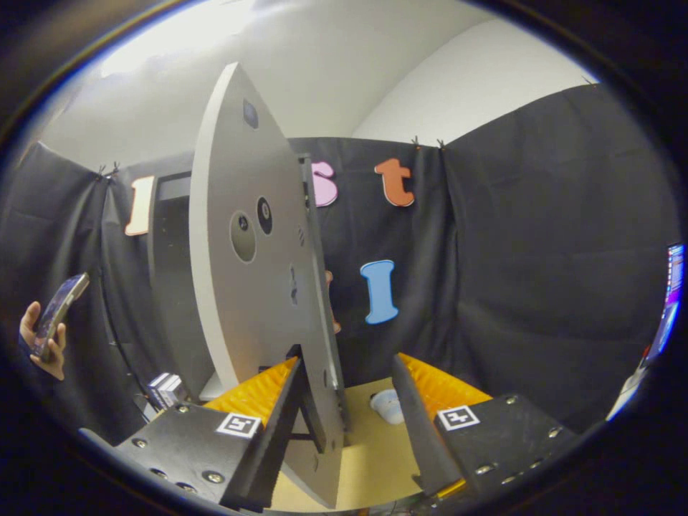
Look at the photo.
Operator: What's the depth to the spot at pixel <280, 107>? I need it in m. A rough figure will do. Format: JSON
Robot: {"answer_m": 1.88}
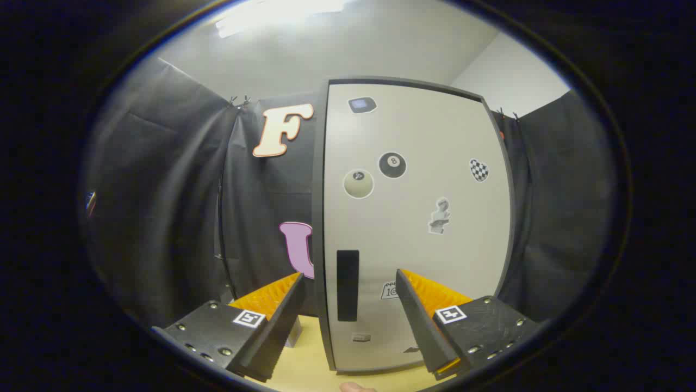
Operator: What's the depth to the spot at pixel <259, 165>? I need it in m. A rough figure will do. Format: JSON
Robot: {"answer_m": 0.76}
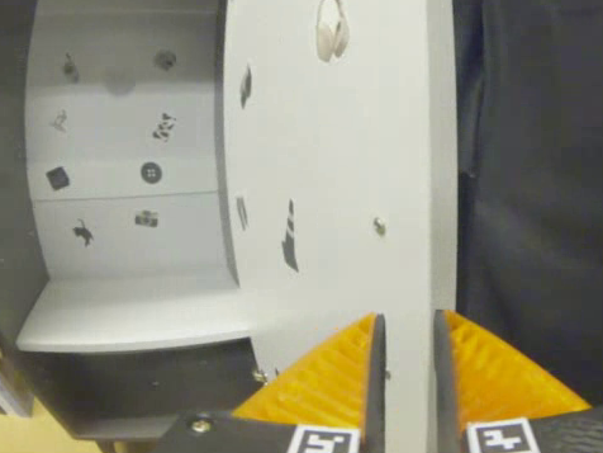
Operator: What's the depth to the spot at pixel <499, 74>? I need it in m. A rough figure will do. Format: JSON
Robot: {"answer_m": 1.11}
